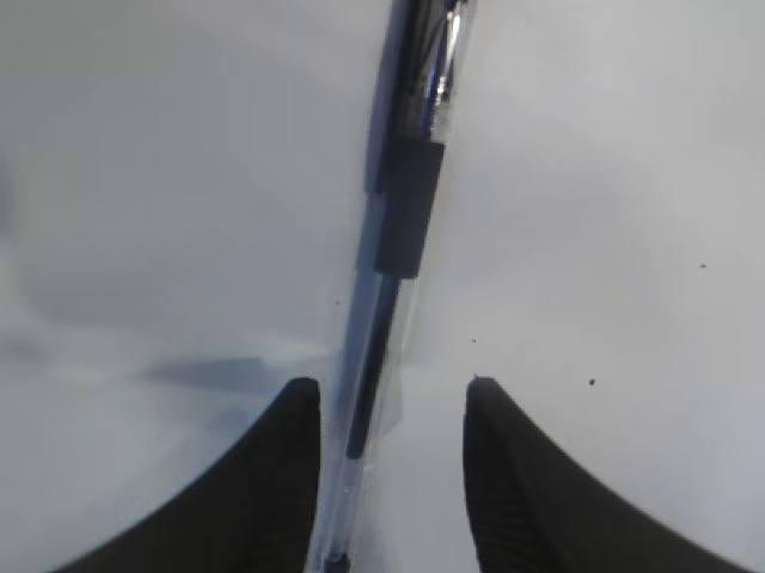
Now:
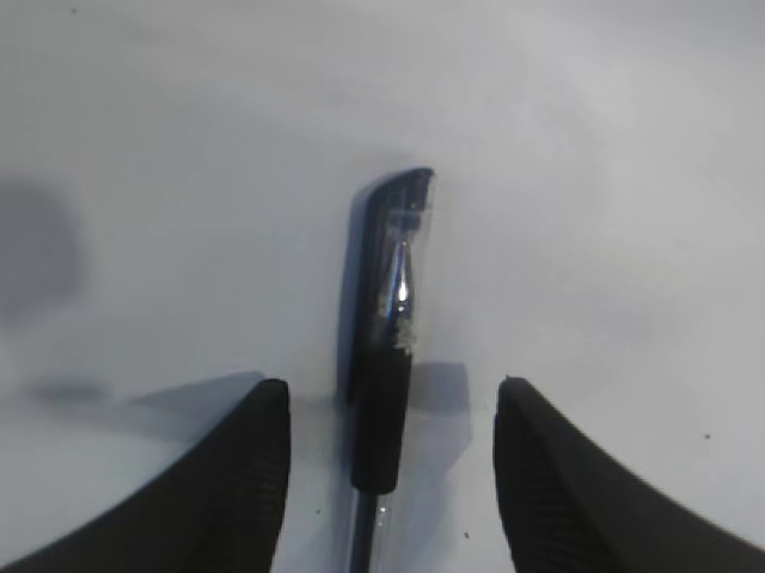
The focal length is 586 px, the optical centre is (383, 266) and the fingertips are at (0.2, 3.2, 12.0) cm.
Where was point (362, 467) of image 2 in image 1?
[388, 251]
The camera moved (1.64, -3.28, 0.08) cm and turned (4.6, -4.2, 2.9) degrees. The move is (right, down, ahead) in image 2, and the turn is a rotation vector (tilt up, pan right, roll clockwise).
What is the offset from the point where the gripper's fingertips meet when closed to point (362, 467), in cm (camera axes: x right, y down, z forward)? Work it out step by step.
Same point in image 1: (388, 251)
Lens distortion: small
With the camera's turn undone = (388, 251) rotated by (-4.6, 4.2, -2.9) degrees = (432, 297)
Shift in y = 297 - 467 = -170 px
Pixels from centre = 297 - 266 = 31 px
Depth = (focal length * move down - pixels from centre * move ahead) / shift = (586 * (-3.28) - 31 * 0.08) / (-170) = (-1922.08 - 2.48) / (-170) = -1924.56 / (-170) = 11.3 cm
Right of the camera = (x - centre x) * depth / focal length = (362 - 383) * 11.3 / 586 = -0.4 cm
Down from the camera = (y - centre y) * depth / focal length = (467 - 266) * 11.3 / 586 = 3.9 cm
From the fingertips = (right, down, depth) - fingertips = (-0.4, 3.9, 11.3) - (0.2, 3.2, 12.0) = (-0.6, 0.7, -0.7) cm
Would closing now pinch that exact spot? yes
